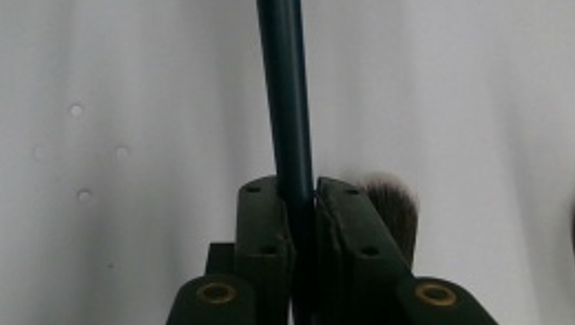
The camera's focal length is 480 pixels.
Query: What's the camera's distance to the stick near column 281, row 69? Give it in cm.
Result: 7.8cm
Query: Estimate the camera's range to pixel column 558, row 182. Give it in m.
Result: 0.230m
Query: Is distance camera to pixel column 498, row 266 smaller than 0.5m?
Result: yes
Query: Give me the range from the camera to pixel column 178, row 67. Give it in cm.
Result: 14.0cm
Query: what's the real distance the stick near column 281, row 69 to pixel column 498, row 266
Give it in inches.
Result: 5.8in
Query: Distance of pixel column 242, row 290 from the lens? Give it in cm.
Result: 6.6cm
